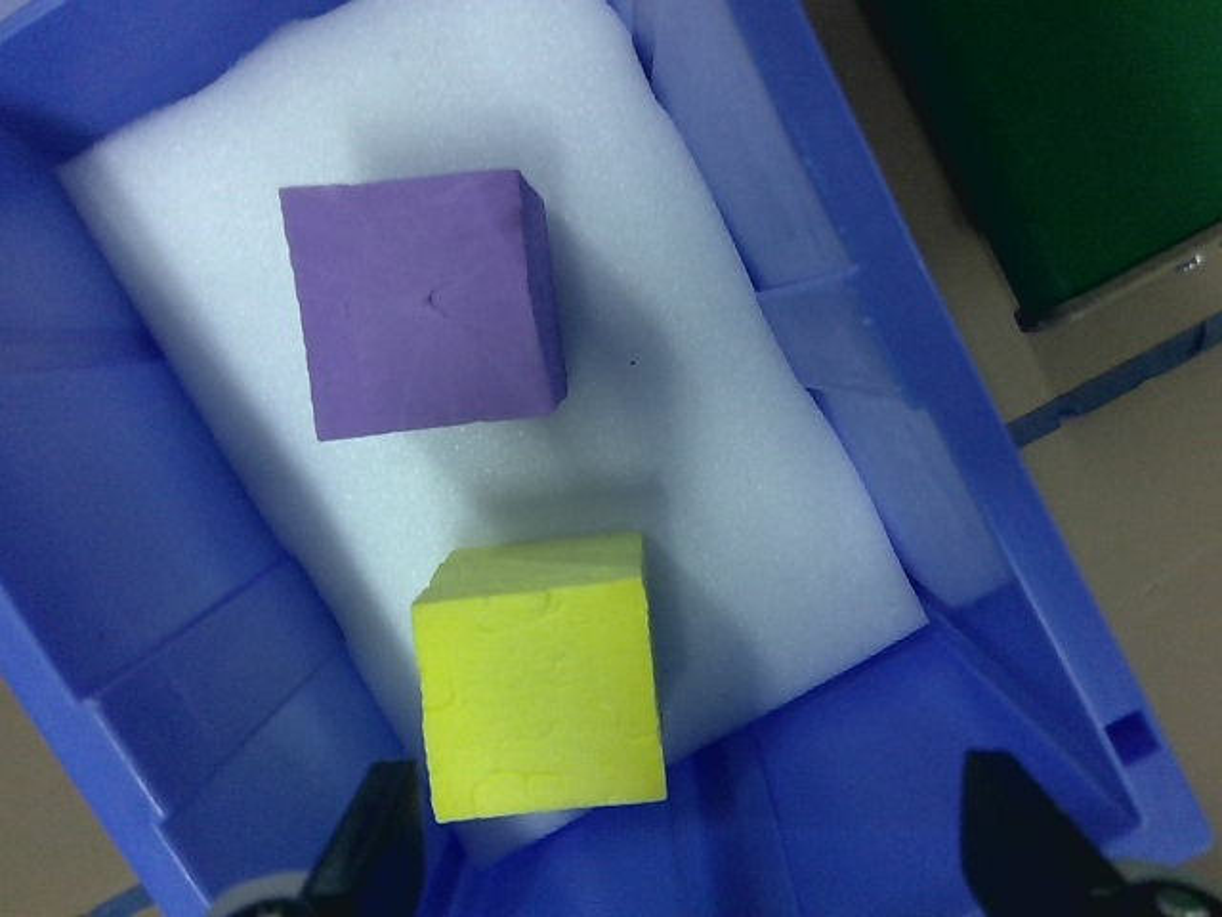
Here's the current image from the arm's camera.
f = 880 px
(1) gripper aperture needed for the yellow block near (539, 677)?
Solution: 6.0 cm.
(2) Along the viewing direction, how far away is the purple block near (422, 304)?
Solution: 20.9 cm.
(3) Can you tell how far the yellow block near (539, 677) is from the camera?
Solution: 22.3 cm.
